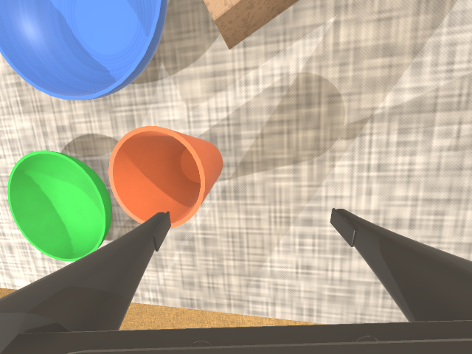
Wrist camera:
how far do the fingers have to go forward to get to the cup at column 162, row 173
7.2 cm.
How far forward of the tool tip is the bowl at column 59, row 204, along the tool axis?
12.7 cm.
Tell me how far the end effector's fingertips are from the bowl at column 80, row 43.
24.1 cm.
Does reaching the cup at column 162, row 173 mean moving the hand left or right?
Left.
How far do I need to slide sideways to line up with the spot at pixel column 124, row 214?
13.7 cm left.
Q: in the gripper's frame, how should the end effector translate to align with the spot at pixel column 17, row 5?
20.3 cm left, 14.6 cm up.
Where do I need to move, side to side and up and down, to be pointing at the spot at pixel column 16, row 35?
20.4 cm left, 12.0 cm up.
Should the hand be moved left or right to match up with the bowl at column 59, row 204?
Left.
